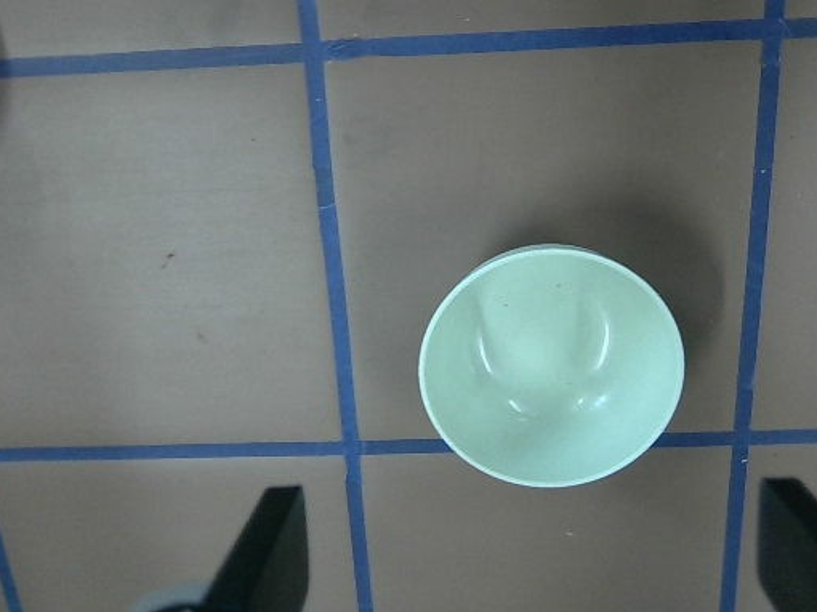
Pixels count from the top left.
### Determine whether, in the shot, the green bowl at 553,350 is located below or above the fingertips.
above

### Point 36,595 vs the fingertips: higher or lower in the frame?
lower

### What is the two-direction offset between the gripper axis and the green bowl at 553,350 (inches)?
right by 1.3 and down by 1.6

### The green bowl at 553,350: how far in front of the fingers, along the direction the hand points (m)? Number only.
0.266

